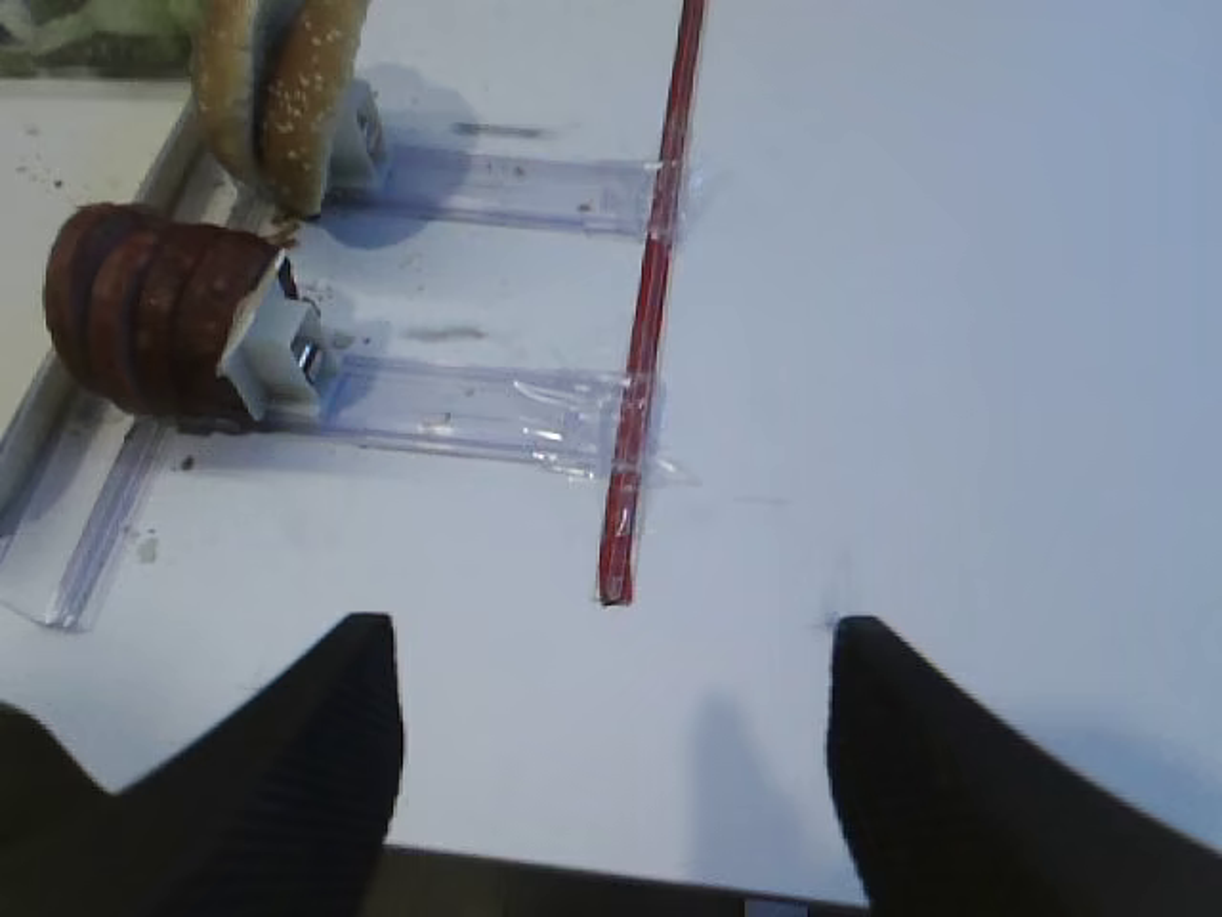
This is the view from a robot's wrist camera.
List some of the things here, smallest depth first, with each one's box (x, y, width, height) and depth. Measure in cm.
red stick: [600, 0, 106, 606]; 30.1 cm
clear plastic strip: [0, 357, 628, 273]; 30.4 cm
sesame seed bun: [262, 0, 107, 218]; 30.5 cm
clear plastic strip: [328, 143, 346, 98]; 38.7 cm

